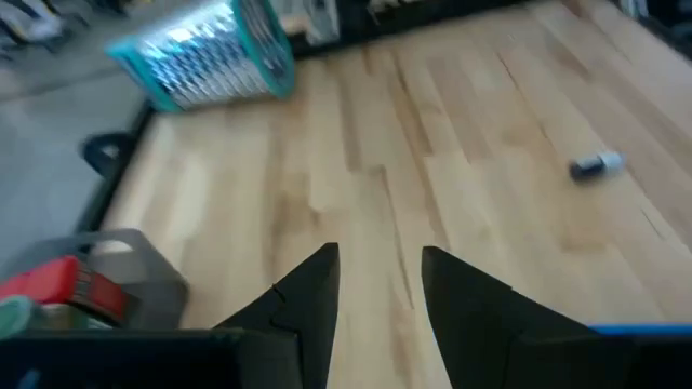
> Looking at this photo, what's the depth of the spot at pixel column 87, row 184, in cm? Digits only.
197.2
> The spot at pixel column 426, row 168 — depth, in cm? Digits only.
38.4
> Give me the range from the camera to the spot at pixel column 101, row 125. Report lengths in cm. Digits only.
235.5
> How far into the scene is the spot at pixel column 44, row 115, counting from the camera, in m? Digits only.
2.610
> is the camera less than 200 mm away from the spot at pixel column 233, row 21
no
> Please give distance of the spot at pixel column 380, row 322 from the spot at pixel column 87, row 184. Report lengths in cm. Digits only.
227.0
